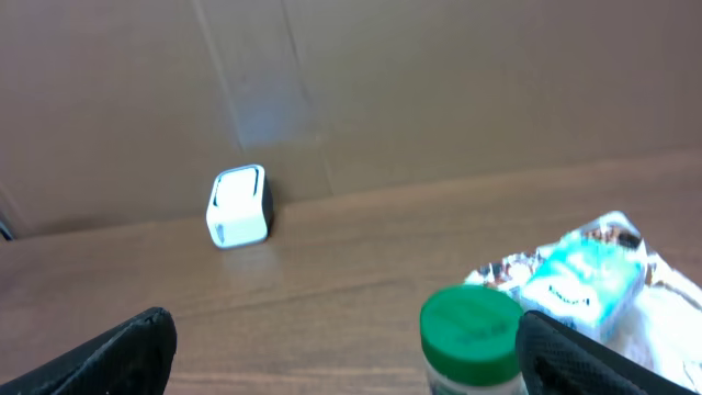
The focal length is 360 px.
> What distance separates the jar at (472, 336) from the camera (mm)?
Depth: 209mm.
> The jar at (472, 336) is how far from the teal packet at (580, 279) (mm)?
82mm or so.
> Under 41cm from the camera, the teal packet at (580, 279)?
Yes.
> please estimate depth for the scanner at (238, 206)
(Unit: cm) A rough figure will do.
It's about 54cm away.
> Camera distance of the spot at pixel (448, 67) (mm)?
Approximately 532mm.
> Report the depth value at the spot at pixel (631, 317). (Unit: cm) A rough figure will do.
The spot at pixel (631, 317) sits about 24cm away.
